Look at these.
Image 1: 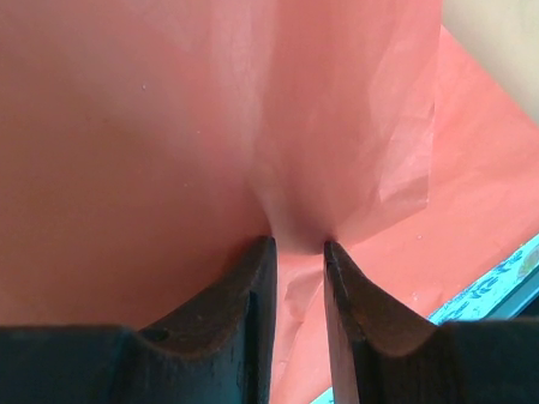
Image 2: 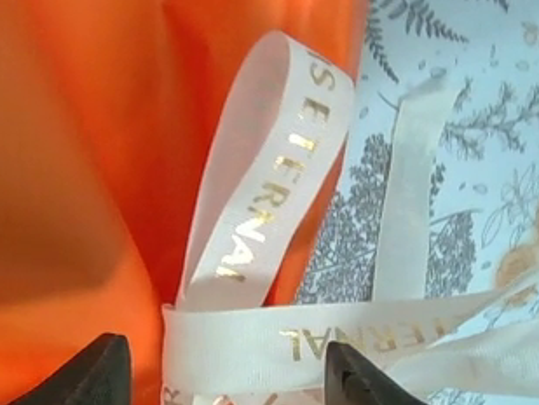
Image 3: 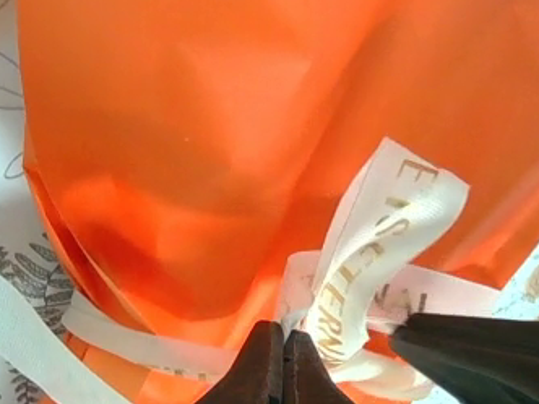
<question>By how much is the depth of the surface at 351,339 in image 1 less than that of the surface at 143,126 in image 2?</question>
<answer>150 mm</answer>
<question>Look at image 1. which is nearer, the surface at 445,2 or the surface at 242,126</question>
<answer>the surface at 242,126</answer>
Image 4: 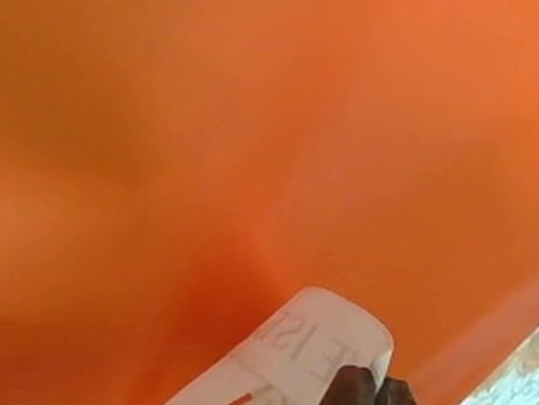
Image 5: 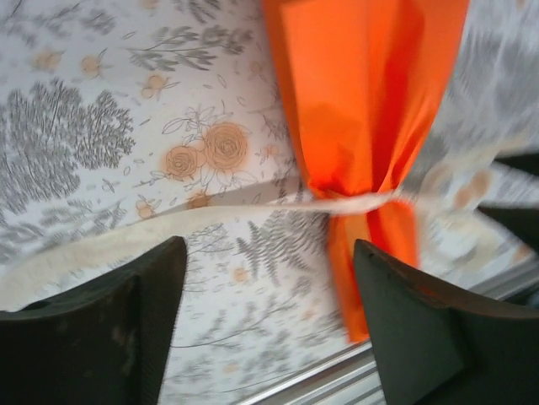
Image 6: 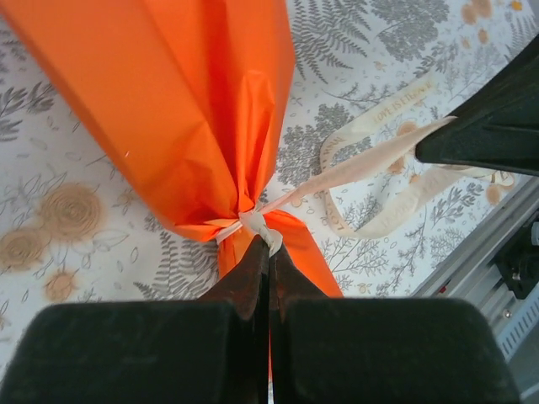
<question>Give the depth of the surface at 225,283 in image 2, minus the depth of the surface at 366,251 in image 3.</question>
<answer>35 mm</answer>
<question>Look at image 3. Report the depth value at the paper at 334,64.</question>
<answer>186 mm</answer>
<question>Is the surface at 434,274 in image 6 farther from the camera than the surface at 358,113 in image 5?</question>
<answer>yes</answer>
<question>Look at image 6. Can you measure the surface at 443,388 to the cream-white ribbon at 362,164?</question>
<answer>166 mm</answer>
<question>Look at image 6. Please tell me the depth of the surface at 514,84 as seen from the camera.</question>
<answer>160 mm</answer>
